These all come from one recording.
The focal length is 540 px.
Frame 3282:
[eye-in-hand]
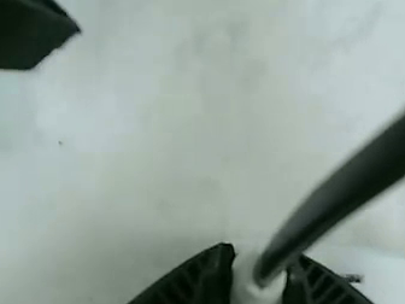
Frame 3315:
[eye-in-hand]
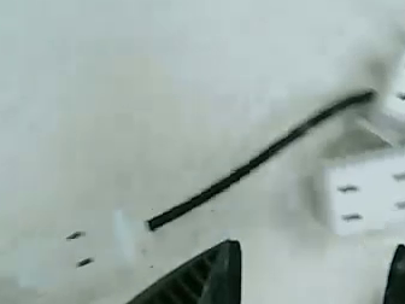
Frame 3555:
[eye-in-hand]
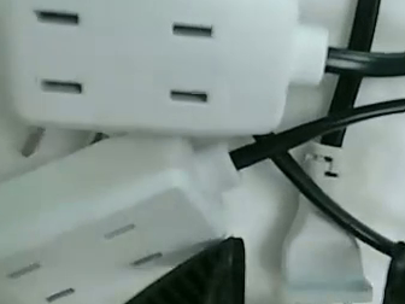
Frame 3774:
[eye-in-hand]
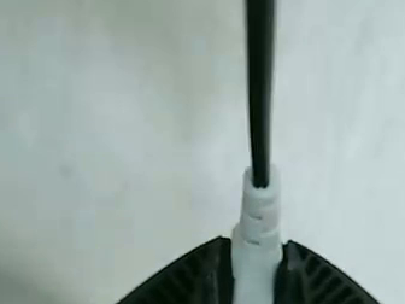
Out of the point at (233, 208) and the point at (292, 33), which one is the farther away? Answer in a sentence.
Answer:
I think the point at (233, 208).
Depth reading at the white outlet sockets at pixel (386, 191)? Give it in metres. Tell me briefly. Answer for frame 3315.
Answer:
Estimated at 0.200 m.
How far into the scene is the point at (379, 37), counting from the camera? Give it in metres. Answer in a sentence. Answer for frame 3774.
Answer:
The point at (379, 37) sits about 0.145 m away.
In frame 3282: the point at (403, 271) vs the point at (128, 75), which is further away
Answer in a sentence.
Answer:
The point at (128, 75) is deeper.
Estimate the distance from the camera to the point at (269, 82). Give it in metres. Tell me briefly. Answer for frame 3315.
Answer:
Maybe 0.255 m.
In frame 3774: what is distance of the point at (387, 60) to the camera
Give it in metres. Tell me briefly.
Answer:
About 0.147 m from the camera.
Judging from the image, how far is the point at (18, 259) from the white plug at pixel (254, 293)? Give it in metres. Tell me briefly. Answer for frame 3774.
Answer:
Roughly 0.126 m in a straight line.
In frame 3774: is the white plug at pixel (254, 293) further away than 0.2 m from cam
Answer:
no
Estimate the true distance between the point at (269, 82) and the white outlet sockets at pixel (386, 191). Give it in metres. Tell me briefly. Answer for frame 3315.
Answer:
~0.082 m
